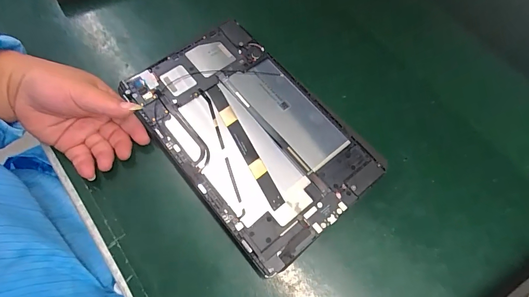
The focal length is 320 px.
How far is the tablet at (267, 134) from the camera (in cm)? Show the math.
Edges: (186, 46), (330, 226)
Real span ≈ 22.7 cm
Span in the image = sqrt((330 - 186)^2 + (226 - 46)^2) = 231 px
Distance from the camera = focal length * real span / span in the image = 320 * 22.7 / 231 = 31.4 cm
